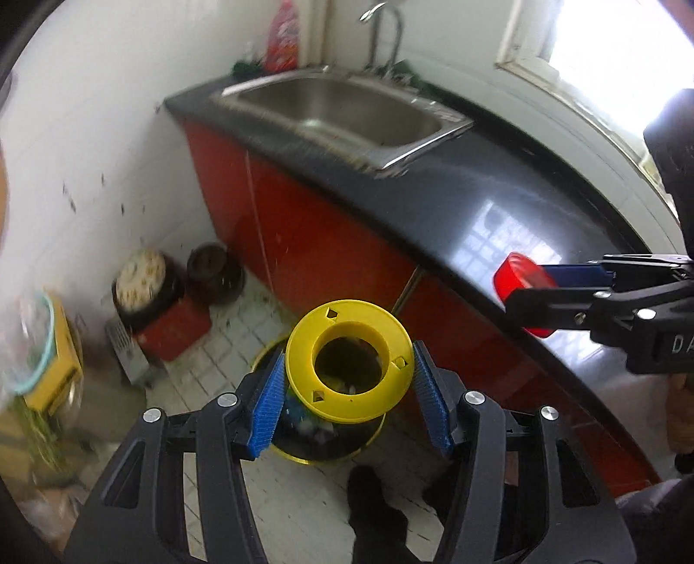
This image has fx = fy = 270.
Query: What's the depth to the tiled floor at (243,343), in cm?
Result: 93.7 cm
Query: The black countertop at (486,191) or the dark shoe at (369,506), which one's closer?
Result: the black countertop
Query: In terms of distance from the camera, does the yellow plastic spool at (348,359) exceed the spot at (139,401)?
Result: nope
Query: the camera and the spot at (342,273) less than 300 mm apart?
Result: nope
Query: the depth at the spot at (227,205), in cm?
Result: 67.7 cm
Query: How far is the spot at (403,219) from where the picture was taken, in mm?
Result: 277 mm
